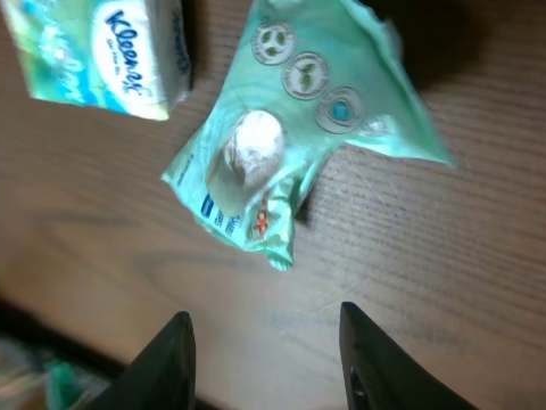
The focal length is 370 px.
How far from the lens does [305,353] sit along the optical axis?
24.4cm

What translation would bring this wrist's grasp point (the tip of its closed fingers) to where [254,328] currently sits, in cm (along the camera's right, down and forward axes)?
(-0.9, 4.9, 15.5)

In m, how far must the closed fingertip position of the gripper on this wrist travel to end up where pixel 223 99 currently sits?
0.08

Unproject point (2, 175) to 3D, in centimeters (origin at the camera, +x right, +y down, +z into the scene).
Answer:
(-19.6, -2.1, 25.7)

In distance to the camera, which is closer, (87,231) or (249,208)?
(249,208)

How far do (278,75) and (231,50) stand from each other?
0.04m

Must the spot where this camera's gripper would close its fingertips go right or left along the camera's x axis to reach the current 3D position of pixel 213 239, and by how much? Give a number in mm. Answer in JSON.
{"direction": "left", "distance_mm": 31}

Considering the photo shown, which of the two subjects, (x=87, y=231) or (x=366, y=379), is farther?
(x=87, y=231)

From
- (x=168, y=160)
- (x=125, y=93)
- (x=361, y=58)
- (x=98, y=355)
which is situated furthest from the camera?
(x=98, y=355)

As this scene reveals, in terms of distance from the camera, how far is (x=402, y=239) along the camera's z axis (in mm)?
171

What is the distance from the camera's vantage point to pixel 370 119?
0.378 ft

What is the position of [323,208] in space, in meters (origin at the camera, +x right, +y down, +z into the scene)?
(0.024, 0.002, 0.177)

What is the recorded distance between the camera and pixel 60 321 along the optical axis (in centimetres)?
36.0

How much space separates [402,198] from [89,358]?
0.38 m

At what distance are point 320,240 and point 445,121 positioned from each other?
8.1 cm

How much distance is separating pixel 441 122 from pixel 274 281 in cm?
12.5

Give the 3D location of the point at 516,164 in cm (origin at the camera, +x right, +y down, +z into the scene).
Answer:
(8.9, -1.5, 13.7)

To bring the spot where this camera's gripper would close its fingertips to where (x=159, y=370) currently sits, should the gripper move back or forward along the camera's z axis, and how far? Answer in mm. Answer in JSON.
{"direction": "back", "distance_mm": 34}

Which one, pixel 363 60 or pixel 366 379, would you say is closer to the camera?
pixel 366 379

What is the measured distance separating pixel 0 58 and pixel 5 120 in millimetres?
42

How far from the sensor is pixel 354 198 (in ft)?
0.55

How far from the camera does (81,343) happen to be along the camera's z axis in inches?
14.63

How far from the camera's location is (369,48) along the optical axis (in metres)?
0.11

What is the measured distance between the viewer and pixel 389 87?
0.372ft

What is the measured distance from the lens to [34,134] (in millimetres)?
221

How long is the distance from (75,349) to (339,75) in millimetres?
408

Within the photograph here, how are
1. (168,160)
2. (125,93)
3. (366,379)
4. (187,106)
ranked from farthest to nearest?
(168,160) → (187,106) → (125,93) → (366,379)
